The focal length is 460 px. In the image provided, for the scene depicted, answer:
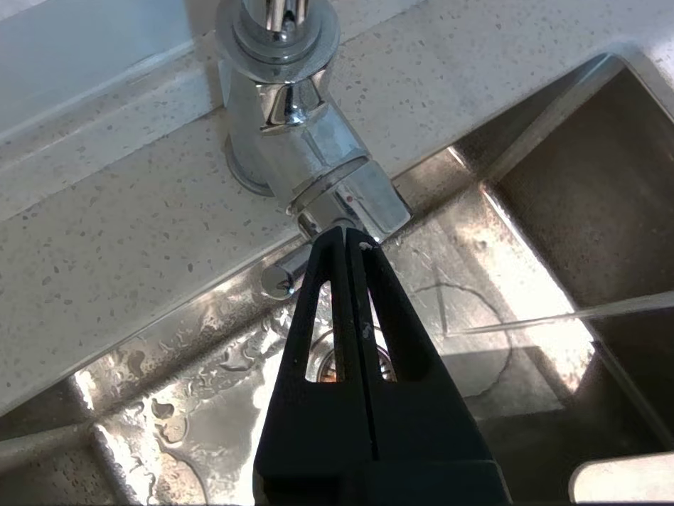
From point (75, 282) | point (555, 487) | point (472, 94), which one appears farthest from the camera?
point (555, 487)

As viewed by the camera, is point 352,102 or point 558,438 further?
point 558,438

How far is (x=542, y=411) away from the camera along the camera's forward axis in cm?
47.8

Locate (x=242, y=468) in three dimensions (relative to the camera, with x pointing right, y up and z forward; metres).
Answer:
(-0.089, -0.203, 0.426)

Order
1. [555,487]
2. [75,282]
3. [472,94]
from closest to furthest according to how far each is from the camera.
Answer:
[75,282] < [472,94] < [555,487]

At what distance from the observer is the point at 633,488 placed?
259 millimetres

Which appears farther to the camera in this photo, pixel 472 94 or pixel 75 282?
pixel 472 94

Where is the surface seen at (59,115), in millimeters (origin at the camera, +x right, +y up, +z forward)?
(-153, 76, 245)

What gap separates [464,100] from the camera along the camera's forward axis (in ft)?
0.974

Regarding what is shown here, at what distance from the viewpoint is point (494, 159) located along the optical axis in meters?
0.468

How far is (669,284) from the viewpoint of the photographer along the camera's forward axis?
15.55 inches

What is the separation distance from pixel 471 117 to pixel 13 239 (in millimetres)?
276

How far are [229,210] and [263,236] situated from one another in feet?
0.081

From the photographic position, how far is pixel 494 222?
0.505 metres

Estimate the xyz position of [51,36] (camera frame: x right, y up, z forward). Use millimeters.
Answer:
(-134, 101, 208)

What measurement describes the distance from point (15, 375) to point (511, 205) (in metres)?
0.453

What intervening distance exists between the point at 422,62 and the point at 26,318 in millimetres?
278

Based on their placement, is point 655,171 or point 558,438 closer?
point 655,171

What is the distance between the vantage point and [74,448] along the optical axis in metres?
0.388

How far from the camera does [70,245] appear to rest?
24.5cm

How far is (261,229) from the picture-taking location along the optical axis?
26.3 cm

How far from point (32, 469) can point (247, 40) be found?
1.156 feet

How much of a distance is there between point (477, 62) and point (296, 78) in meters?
0.182
